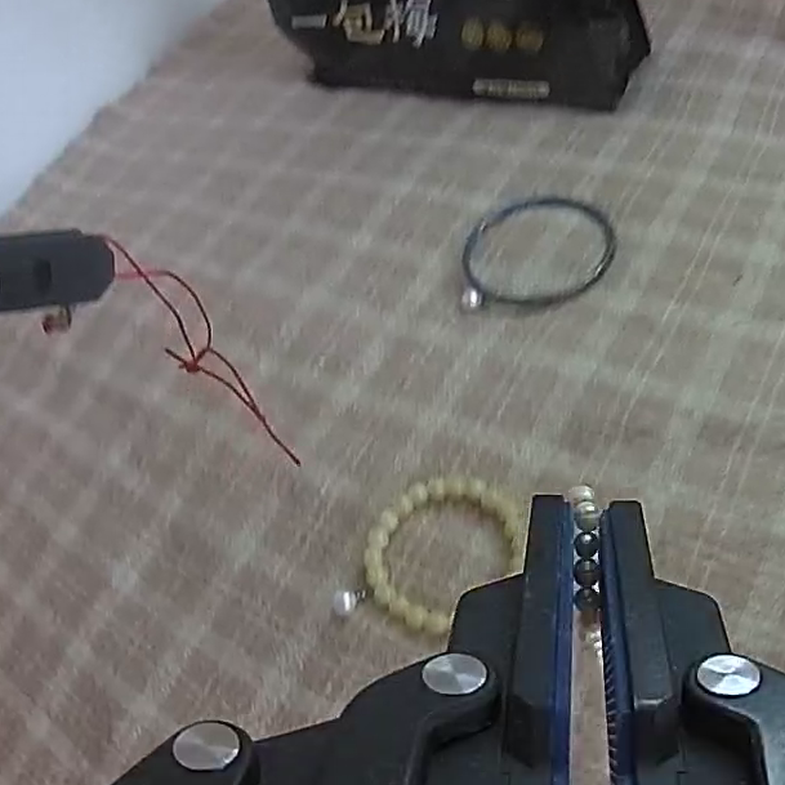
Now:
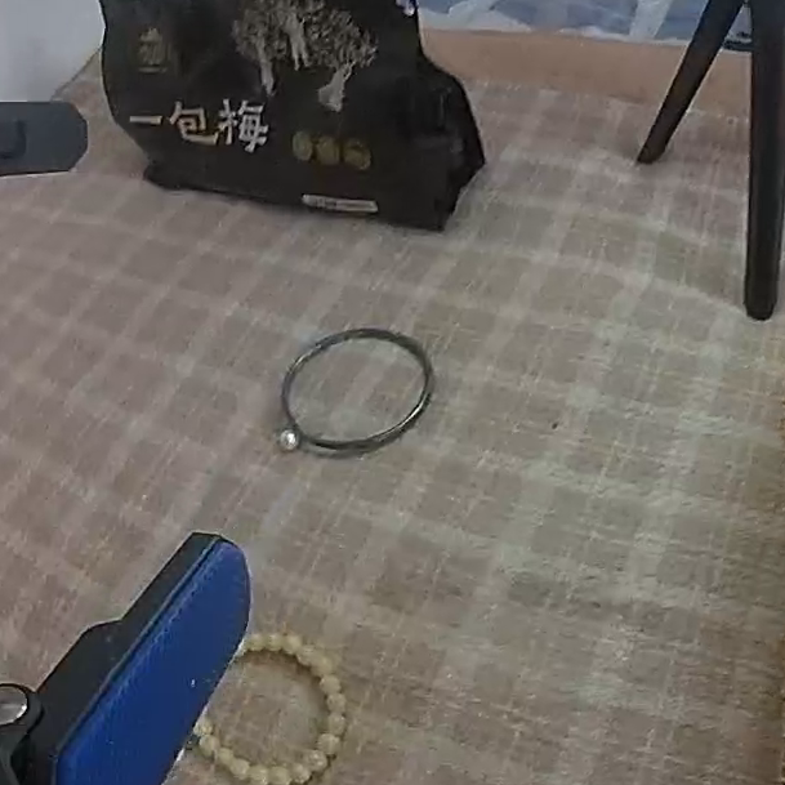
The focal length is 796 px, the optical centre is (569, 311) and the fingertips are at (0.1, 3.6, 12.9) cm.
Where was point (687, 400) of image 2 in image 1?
out of view
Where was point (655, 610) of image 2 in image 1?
out of view
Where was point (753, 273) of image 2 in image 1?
out of view
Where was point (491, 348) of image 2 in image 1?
[671, 212]
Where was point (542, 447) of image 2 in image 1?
[726, 300]
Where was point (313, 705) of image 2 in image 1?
[496, 550]
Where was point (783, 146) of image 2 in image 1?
out of view
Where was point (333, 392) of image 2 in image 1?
[515, 255]
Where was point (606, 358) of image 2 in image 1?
[784, 219]
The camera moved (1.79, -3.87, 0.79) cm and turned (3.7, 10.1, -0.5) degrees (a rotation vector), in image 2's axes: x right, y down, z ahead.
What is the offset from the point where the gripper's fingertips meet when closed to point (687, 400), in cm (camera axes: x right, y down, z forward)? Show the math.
Same point in image 1: out of view, so can't triangulate
Depth ≈ 33.2 cm
Right of the camera = (x − centre x) × depth / focal length = (687 − 569) × 33.2 / 796 = 4.9 cm
Down from the camera = (y − centre y) × depth / focal length = (400 − 311) × 33.2 / 796 = 3.7 cm
Offset = (right, down, depth) − fingertips = (4.9, 3.7, 33.2) − (0.1, 3.6, 12.9) = (4.8, 0.1, 20.3) cm
Between the fingers? no
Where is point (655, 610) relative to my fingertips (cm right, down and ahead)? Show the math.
Same point in image 1: out of view, so can't triangulate
Depth ≈ 26.5 cm
Right of the camera ≈ 3.0 cm
Down from the camera ≈ 10.5 cm
Offset = (right, down, depth) − fingertips = (3.0, 10.5, 26.5) − (0.1, 3.6, 12.9) = (2.9, 6.9, 13.6) cm
Between the fingers? no
